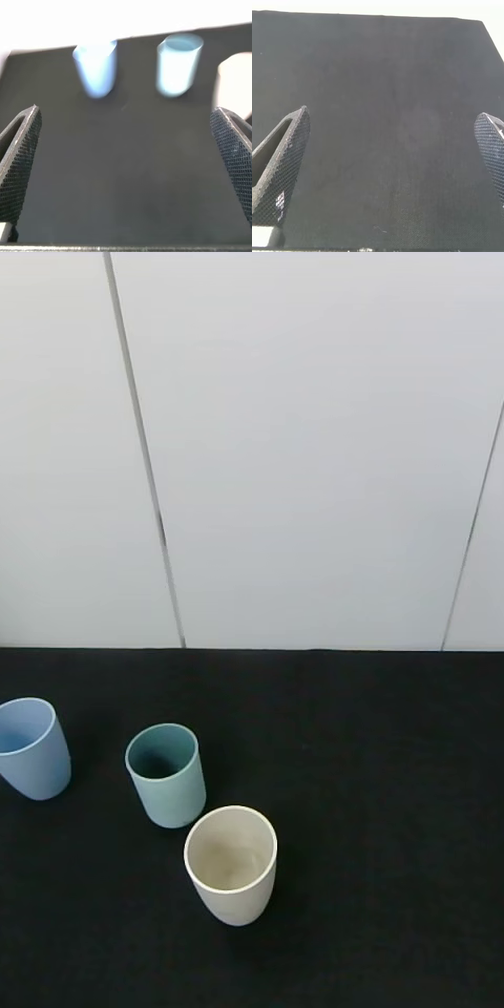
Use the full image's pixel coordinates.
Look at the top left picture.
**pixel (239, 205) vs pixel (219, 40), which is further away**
Pixel (219, 40)

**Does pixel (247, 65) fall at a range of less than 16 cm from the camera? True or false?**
False

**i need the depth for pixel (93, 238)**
About 30.5 cm

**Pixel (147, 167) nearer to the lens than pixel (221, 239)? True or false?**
False

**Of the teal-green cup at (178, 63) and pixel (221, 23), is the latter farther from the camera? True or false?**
True

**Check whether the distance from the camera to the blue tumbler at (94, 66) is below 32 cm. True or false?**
False

